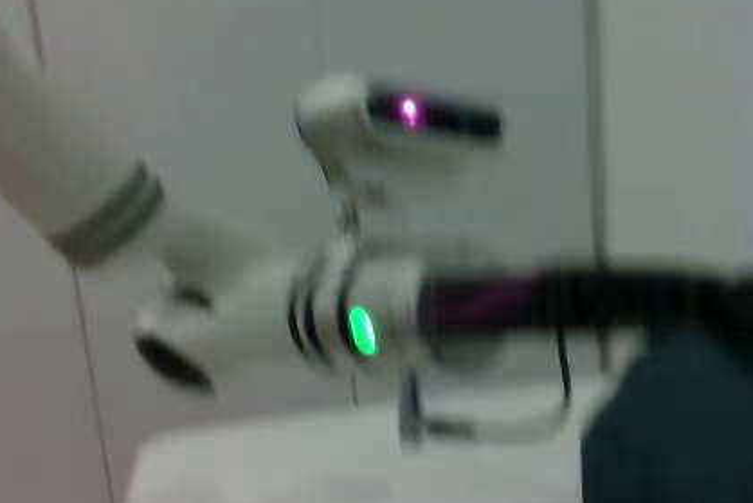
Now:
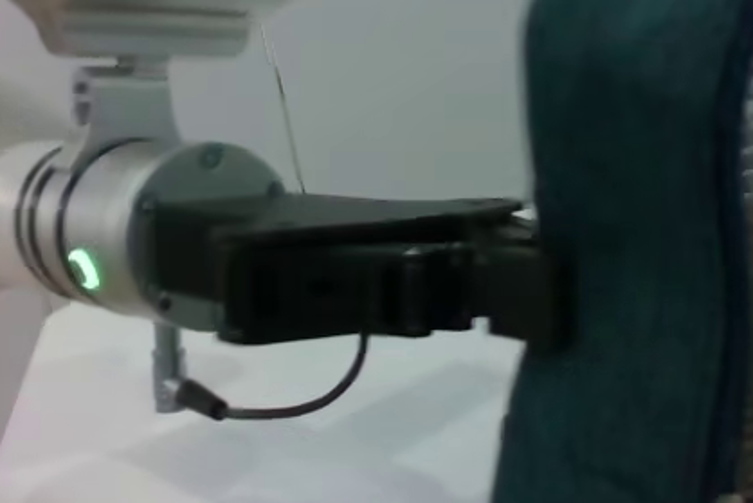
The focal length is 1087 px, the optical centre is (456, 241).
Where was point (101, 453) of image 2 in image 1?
out of view
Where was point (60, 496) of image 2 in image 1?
out of view
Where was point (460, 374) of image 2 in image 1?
out of view
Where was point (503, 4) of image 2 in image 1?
[559, 200]
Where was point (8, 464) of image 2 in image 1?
out of view
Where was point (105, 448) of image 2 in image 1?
out of view
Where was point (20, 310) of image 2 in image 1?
[79, 436]
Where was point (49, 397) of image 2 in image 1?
out of view
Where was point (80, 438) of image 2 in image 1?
out of view
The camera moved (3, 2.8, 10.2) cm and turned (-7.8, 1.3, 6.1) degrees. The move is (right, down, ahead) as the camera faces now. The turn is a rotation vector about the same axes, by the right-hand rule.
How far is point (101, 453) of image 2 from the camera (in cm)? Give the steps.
Match in image 1: out of view, so can't triangulate
Depth by eye ≈ 47.3 cm
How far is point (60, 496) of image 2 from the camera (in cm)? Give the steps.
Match in image 1: out of view, so can't triangulate
Depth by eye ≈ 44.5 cm
